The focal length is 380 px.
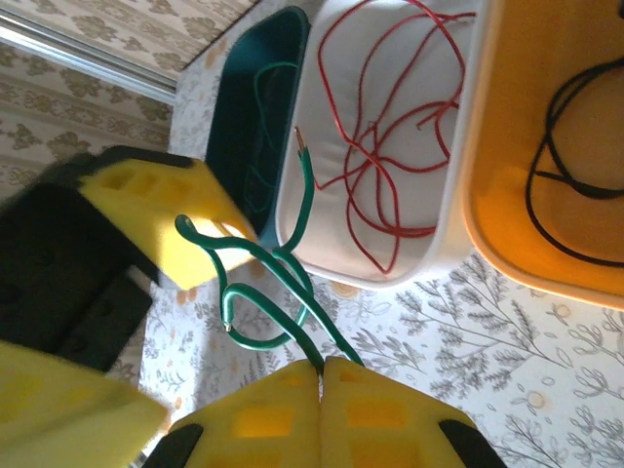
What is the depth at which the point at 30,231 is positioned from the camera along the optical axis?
0.426ft

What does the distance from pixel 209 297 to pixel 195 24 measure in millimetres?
457

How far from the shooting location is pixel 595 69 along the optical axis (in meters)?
0.218

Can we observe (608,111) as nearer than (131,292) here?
No

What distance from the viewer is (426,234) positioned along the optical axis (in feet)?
0.944

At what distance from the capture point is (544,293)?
227 millimetres

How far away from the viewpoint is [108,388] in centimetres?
8.2

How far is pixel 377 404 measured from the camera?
71 mm

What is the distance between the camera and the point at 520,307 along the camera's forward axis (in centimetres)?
23.6

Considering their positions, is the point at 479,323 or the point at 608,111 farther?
the point at 479,323

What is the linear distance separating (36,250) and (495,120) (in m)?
0.224

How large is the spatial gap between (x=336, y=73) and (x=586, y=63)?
19.1 centimetres

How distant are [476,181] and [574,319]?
98mm

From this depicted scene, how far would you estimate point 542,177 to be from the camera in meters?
0.231

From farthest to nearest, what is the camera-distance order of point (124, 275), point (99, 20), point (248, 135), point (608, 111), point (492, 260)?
1. point (99, 20)
2. point (248, 135)
3. point (608, 111)
4. point (492, 260)
5. point (124, 275)

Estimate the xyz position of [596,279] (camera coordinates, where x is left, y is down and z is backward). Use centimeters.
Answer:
(-15.0, 2.4, -20.1)

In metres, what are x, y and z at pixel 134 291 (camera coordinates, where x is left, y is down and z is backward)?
(0.077, 0.024, -0.161)

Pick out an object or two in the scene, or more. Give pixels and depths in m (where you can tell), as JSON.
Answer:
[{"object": "thinner green cable", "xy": [260, 108]}, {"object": "red cable", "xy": [372, 157]}, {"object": "black cable", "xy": [528, 200]}, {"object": "white bin", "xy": [429, 264], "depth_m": 0.215}, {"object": "orange bin", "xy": [507, 229], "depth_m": 0.213}, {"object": "teal bin", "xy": [235, 128], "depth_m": 0.467}]
